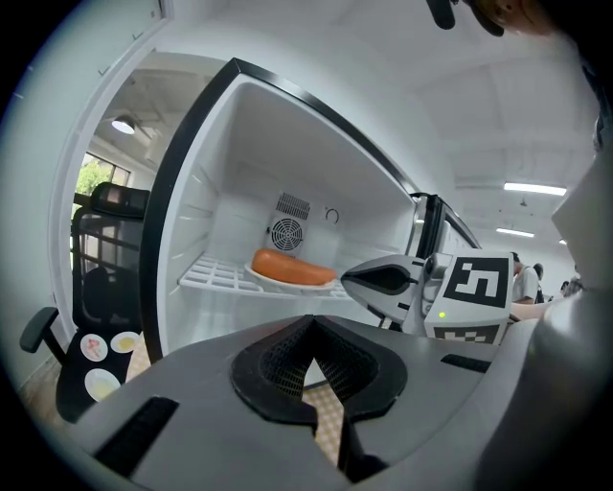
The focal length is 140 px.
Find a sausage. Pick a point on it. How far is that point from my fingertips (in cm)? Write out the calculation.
Where the fingertips would meet: at (319, 311), depth ≈ 11.0 cm
Sausage: at (273, 265), depth ≈ 21.9 cm
Ahead = object depth − fingertip depth = 21.9 − 11.0 = 10.9 cm
Right of the fingertips ≈ -6.5 cm
Down from the fingertips ≈ -2.2 cm
Straight-line distance = √(ahead² + right² + down²) = √(10.9² + (-6.5)² + (-2.2)²) = 12.9 cm
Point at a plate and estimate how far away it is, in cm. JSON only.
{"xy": [327, 287], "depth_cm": 25.7}
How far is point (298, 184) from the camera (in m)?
0.34
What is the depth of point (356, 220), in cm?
39.9
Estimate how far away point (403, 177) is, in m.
0.23
